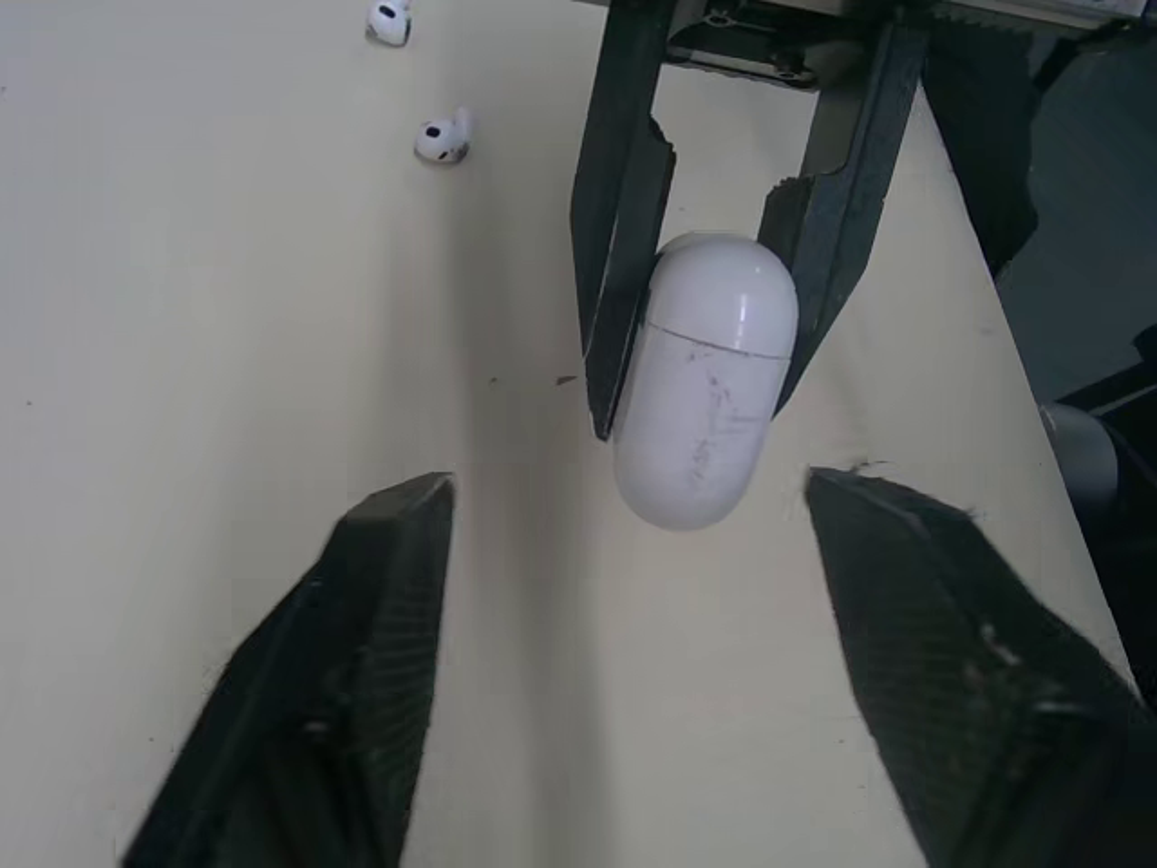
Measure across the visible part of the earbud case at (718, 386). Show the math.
Actual size ≈ 2.1 cm
Endpoints: (630, 363), (777, 402)
Apparent size = √((777 − 630)² + (402 − 363)²) = 152 px
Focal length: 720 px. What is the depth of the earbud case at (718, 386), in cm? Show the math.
Depth = focal length × actual size / apparent size = 720 × 2.1 / 152 = 9.9 cm
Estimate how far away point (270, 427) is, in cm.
20.5
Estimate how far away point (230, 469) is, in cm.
19.8
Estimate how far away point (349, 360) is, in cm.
22.0
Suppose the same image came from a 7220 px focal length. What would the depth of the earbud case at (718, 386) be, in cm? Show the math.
Depth = focal length × actual size / apparent size = 7220 × 2.1 / 152 = 99.8 cm
